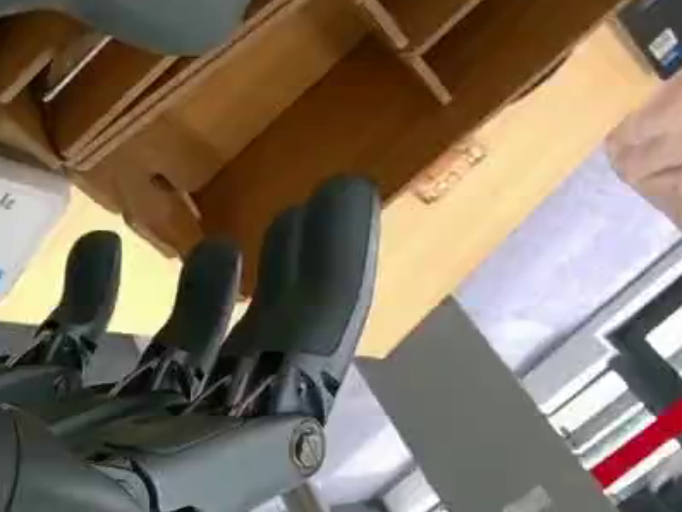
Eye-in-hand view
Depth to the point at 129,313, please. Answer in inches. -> Around 17.8 in.
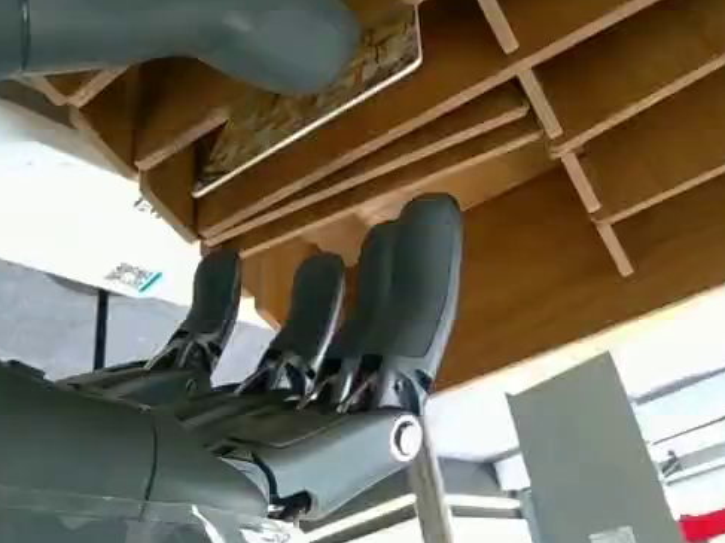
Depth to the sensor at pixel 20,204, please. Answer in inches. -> Around 10.2 in.
